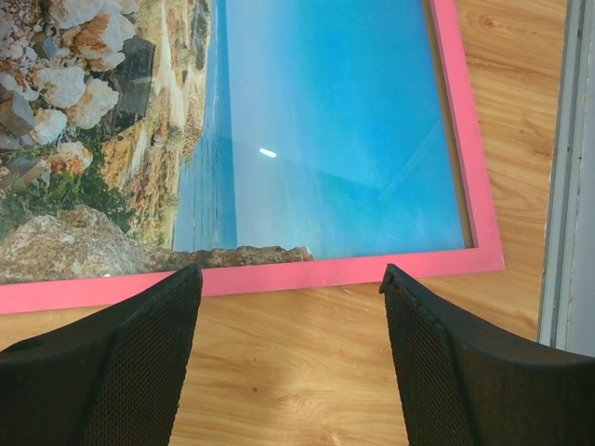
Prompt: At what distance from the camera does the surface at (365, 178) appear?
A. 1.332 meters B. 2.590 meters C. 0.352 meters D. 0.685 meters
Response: C.

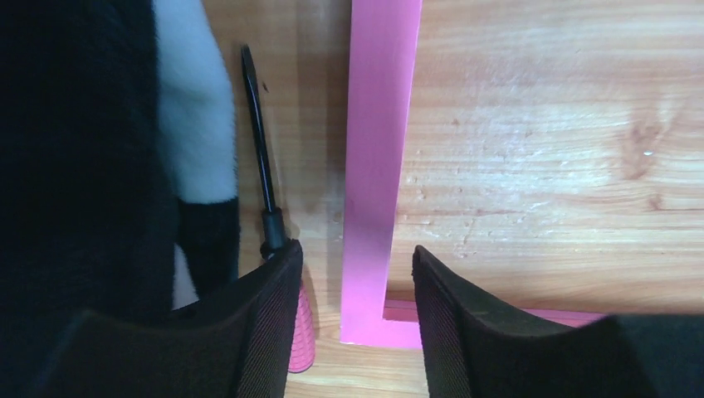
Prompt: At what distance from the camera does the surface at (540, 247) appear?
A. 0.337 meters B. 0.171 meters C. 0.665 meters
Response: B.

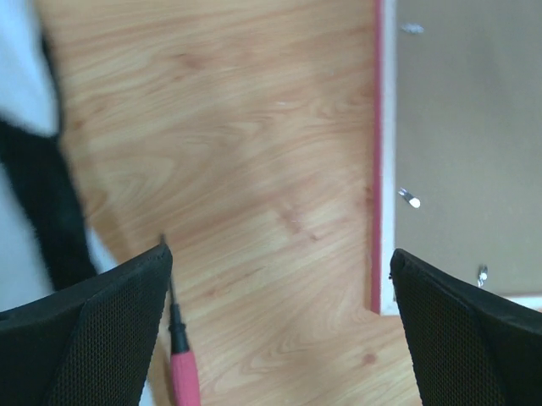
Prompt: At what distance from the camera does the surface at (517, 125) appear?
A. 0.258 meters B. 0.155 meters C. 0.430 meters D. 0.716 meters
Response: C.

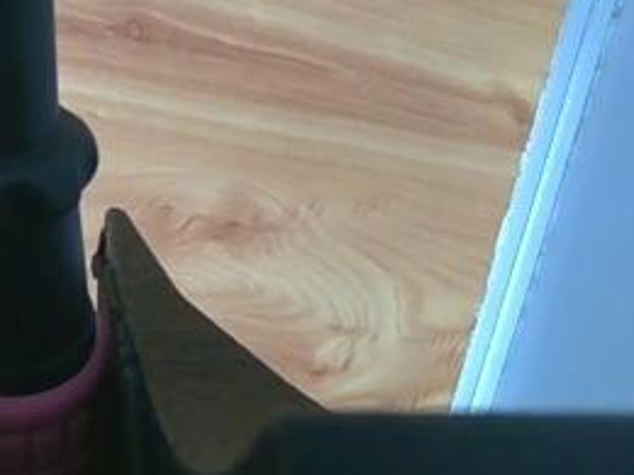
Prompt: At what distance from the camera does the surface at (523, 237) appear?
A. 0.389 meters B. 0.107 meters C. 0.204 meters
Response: A.

